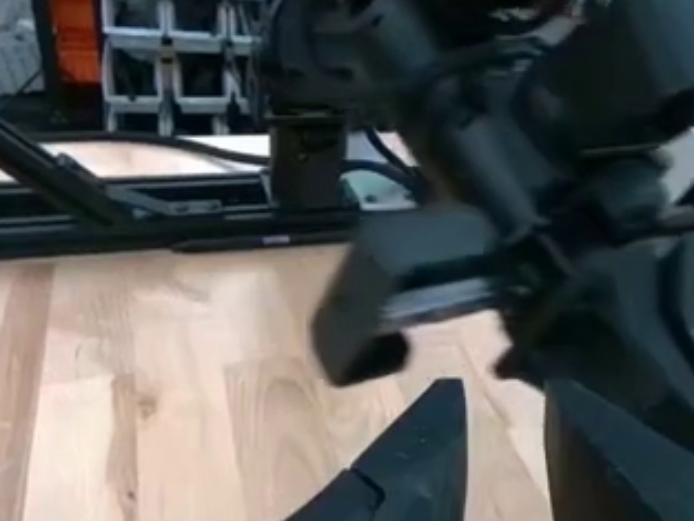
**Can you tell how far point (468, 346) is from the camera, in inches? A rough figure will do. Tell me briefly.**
The range from the camera to point (468, 346) is 17 in.

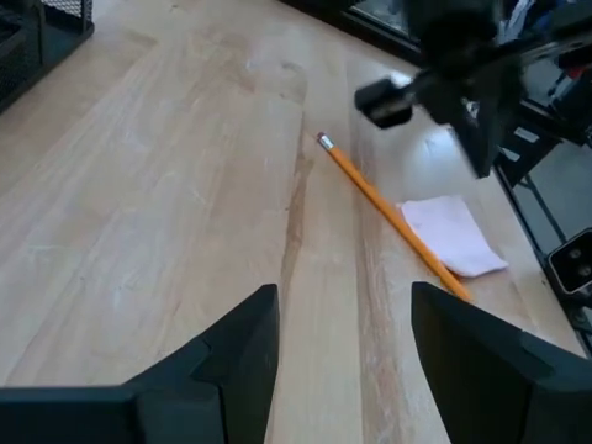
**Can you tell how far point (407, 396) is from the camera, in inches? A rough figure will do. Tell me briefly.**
The range from the camera to point (407, 396) is 8 in.

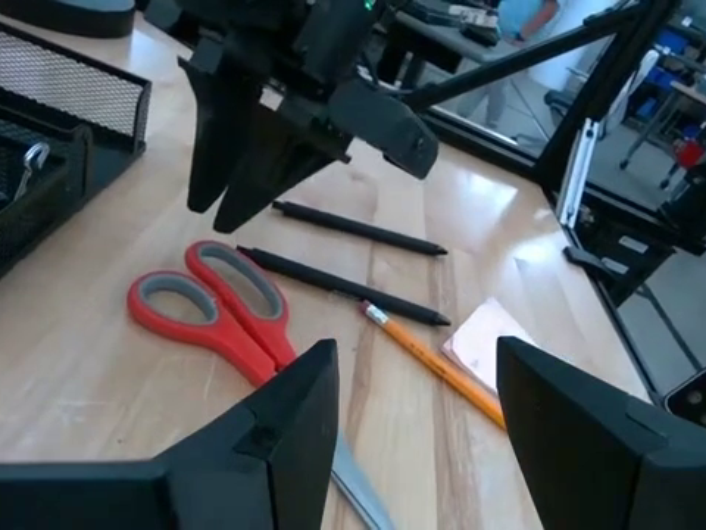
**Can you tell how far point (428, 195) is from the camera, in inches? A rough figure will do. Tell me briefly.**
The range from the camera to point (428, 195) is 19 in.

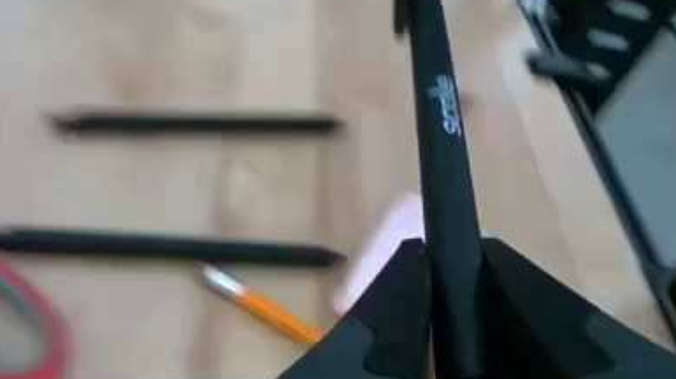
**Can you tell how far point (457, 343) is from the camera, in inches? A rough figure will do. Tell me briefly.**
The range from the camera to point (457, 343) is 3 in.

